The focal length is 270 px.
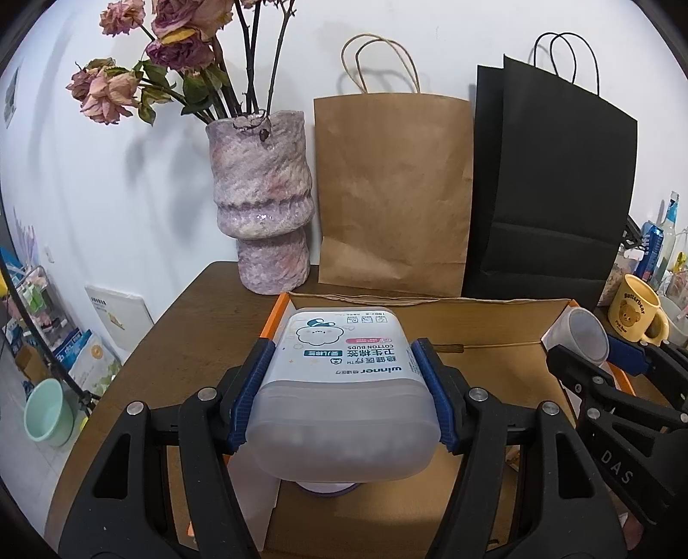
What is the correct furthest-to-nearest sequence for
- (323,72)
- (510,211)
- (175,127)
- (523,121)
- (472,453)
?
1. (175,127)
2. (323,72)
3. (510,211)
4. (523,121)
5. (472,453)

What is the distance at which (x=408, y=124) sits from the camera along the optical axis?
0.268 m

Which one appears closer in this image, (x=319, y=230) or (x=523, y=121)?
(x=523, y=121)

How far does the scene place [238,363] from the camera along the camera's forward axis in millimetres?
257

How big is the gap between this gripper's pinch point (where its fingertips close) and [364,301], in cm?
11.9

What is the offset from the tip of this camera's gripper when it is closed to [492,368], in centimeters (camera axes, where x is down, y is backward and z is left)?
(6.7, -10.5, -16.0)

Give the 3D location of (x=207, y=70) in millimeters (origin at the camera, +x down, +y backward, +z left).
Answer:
(-196, -175, 130)

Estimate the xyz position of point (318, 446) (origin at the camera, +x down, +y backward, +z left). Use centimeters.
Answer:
(5.3, -6.7, 0.7)

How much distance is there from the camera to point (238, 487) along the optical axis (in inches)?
4.38

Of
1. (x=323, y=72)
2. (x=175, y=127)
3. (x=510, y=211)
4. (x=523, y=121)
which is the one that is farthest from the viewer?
(x=175, y=127)

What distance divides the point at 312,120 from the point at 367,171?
0.371ft

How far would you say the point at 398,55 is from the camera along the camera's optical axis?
260mm

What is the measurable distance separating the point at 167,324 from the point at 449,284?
0.393 m

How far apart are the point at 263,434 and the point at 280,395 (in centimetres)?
1.4

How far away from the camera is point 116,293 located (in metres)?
0.607

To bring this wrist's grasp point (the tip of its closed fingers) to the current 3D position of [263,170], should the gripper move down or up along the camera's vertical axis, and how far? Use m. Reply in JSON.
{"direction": "up", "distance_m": 0.144}

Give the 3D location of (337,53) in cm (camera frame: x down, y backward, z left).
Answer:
(-30.0, -27.0, 0.6)

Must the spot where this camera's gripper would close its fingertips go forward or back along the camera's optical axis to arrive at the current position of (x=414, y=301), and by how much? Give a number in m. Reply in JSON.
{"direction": "forward", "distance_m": 0.111}

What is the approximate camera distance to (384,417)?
0.228ft

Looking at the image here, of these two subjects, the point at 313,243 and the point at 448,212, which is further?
the point at 313,243

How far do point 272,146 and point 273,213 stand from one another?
0.248 feet

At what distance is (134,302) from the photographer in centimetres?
60.0

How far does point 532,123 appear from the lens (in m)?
0.196

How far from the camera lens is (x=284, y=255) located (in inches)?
13.23

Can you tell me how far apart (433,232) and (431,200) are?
4.1 cm

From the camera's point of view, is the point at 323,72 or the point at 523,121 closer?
the point at 523,121

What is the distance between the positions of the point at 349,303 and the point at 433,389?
0.169 meters
